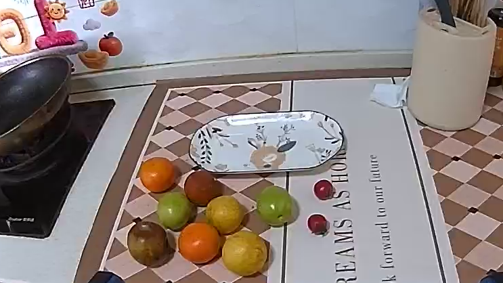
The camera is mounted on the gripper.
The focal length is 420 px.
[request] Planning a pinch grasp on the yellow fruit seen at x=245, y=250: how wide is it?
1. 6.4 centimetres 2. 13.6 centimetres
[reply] 1
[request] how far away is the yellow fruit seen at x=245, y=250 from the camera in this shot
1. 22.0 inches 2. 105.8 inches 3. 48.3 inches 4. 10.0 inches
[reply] 1
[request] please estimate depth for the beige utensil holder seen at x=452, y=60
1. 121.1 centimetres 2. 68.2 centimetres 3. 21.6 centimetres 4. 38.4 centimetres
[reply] 2
